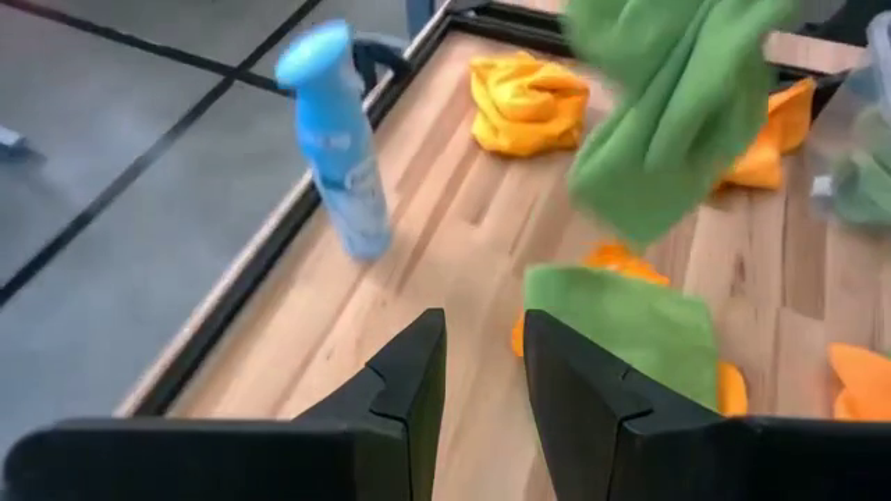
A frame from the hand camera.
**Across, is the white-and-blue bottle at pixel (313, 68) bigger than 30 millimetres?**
yes

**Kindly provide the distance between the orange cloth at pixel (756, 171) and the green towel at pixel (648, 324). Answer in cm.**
Around 27.1 centimetres, point to point.

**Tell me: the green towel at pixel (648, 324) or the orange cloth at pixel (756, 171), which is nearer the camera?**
The green towel is closest.

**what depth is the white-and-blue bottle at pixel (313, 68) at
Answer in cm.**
Its depth is about 30.3 centimetres.

